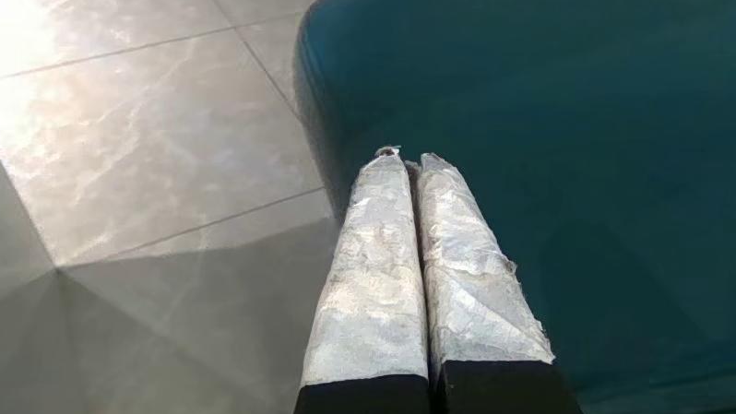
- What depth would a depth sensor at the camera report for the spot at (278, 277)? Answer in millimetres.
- 970 mm
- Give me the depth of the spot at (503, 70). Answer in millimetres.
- 321 mm
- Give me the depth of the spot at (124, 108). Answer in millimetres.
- 1244 mm
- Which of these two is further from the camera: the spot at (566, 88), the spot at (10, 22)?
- the spot at (10, 22)
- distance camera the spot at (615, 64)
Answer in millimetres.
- 328 mm
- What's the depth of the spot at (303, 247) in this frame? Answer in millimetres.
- 1017 mm
